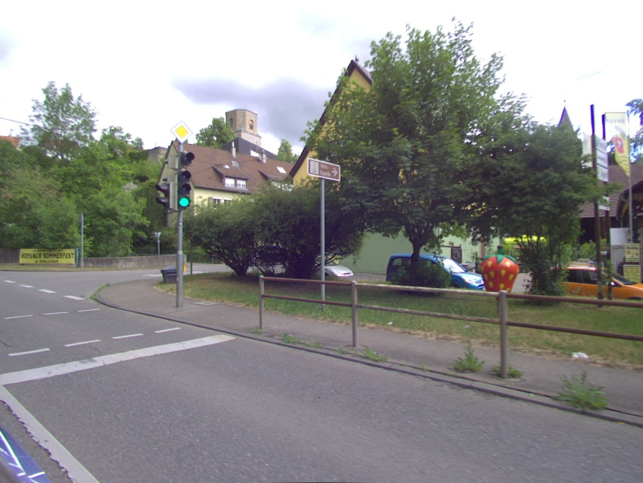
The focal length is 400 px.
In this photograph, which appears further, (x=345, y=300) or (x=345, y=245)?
(x=345, y=245)

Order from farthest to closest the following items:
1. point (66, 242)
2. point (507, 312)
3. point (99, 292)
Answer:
point (66, 242) > point (99, 292) > point (507, 312)

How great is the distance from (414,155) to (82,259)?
2640 cm

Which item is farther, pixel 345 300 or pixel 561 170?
pixel 345 300

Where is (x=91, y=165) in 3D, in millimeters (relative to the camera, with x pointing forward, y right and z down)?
(37375, -21484, -6856)

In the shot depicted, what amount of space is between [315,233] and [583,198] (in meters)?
7.51

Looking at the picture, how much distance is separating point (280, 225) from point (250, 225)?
4.17 ft

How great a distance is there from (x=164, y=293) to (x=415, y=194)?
902cm

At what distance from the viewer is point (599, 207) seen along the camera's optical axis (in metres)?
8.79

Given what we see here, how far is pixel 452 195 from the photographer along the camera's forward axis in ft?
29.9

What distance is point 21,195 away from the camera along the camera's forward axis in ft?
93.6

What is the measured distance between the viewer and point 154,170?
62766 millimetres

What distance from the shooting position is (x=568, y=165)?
28.3 feet

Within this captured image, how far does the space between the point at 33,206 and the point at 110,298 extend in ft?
72.3

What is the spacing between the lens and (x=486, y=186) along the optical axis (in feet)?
29.8

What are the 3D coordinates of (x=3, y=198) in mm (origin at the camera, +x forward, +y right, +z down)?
(33415, -26472, -3500)

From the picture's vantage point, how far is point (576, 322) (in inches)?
280

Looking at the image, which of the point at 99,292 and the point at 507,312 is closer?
the point at 507,312

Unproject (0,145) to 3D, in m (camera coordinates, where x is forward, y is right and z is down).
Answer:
(34.33, -27.47, -7.98)

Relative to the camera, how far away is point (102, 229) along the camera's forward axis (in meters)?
31.8

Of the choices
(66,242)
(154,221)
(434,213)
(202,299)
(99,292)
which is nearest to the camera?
(434,213)

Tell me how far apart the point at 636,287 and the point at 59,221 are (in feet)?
106

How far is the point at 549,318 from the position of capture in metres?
7.41
